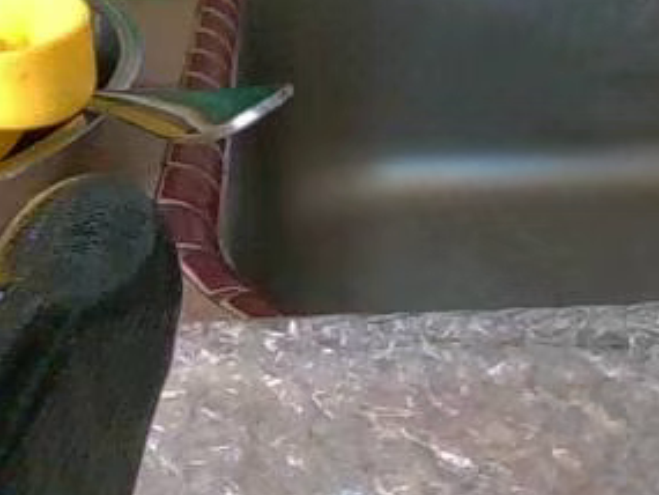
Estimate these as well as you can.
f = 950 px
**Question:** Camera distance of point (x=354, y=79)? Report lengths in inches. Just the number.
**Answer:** 19.3

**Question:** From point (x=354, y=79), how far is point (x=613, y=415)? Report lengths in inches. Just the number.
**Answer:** 13.7

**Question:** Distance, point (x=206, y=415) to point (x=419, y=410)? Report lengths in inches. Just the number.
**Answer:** 1.4

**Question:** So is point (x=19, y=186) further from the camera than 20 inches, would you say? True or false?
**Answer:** false

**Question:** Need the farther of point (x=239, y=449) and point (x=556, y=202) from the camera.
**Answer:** point (x=556, y=202)

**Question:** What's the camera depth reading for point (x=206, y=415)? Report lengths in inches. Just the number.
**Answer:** 6.6

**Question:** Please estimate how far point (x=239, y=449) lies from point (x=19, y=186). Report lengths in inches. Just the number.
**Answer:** 3.7

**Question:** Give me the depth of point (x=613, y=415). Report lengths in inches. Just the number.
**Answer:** 6.4

